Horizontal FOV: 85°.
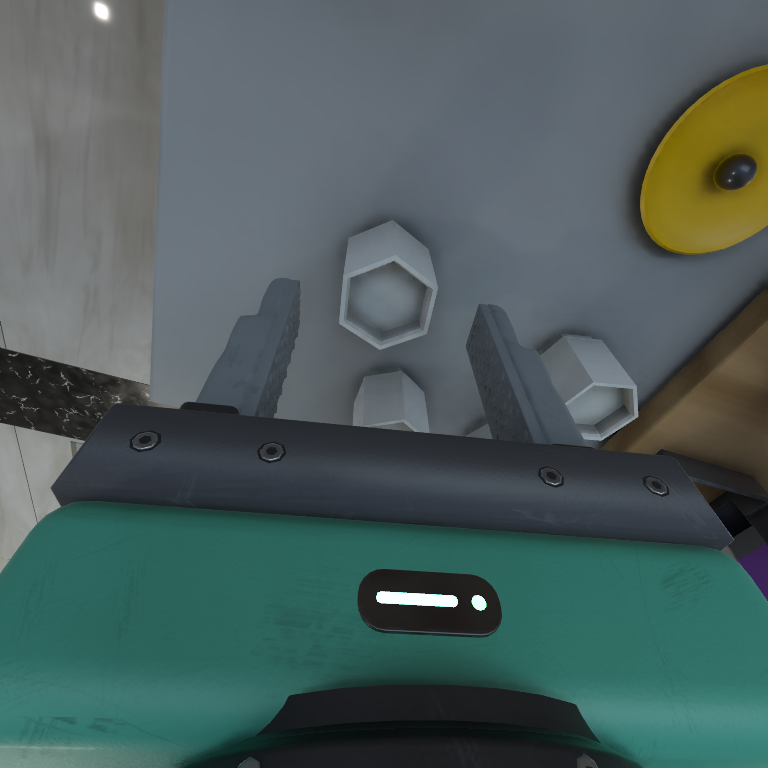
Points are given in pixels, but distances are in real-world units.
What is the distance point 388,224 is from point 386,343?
0.053 metres

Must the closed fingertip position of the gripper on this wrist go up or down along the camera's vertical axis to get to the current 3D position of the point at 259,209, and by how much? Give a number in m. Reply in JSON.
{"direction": "up", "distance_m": 0.053}

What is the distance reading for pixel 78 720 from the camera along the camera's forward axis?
0.141 feet

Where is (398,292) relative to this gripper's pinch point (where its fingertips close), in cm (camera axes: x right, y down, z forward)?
(0.5, -1.1, 1.2)

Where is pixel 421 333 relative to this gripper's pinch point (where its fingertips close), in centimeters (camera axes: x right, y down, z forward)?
(1.4, 0.6, 1.4)

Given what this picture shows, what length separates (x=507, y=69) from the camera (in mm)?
160

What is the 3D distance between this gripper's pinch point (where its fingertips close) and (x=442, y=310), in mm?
71

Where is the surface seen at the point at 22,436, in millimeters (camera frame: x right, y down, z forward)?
(-1114, 162, 1295)

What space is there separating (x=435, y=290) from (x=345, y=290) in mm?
35

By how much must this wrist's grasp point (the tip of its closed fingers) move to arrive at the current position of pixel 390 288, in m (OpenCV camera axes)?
(0.001, -0.013, 0.011)

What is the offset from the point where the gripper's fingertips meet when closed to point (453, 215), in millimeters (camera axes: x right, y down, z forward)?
(31, -51, 32)

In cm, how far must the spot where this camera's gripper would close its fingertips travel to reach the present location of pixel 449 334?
8.1

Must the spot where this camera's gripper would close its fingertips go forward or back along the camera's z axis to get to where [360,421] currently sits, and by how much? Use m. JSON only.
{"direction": "forward", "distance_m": 0.057}

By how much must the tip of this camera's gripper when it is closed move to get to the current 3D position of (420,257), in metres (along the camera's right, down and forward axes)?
(0.014, -0.026, 0.013)

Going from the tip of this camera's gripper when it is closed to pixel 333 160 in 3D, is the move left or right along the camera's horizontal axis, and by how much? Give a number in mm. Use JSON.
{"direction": "left", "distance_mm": 23}

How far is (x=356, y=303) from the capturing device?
178 millimetres

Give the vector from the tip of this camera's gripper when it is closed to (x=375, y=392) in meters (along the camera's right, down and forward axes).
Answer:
(-0.006, 0.031, 0.066)

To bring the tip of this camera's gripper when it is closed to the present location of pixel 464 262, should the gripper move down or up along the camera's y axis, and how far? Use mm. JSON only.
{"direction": "up", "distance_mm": 34}

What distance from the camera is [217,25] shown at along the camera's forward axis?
0.496 feet
